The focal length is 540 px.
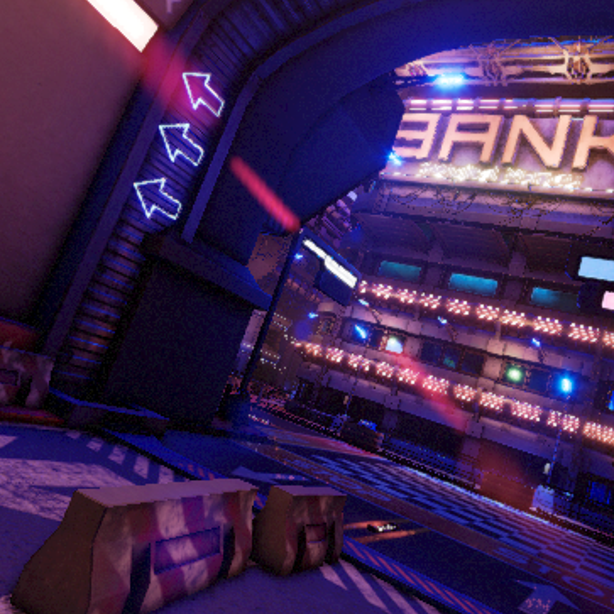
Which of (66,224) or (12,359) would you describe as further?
(66,224)

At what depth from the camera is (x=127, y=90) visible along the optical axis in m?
11.9

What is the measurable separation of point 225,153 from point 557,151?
23780mm

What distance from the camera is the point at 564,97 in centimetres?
3597

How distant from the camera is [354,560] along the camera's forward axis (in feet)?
24.5

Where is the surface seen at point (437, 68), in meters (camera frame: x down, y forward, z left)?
(-15.60, 33.98, -8.53)

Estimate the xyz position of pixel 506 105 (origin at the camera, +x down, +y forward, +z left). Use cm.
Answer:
(-1298, 3338, -1284)

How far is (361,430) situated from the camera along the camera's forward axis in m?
28.6

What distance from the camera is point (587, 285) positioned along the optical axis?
12.7m

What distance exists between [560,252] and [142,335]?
23.2 m

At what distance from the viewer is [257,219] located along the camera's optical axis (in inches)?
613

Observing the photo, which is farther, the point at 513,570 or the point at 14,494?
the point at 513,570

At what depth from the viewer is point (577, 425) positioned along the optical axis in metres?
26.5

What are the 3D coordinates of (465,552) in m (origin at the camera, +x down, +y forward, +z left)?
(4.77, 10.78, -3.15)

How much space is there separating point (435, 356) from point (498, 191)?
1073 cm

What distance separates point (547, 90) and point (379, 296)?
1878 cm

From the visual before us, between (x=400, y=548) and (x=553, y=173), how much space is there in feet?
90.0

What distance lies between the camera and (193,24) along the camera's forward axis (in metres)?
11.8

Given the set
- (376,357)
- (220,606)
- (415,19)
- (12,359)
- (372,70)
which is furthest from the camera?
(376,357)

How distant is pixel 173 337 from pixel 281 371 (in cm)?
5618

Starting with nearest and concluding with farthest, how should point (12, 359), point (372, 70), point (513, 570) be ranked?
point (12, 359), point (513, 570), point (372, 70)

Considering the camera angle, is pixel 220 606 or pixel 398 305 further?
pixel 398 305

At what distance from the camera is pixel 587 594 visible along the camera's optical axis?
1065 centimetres
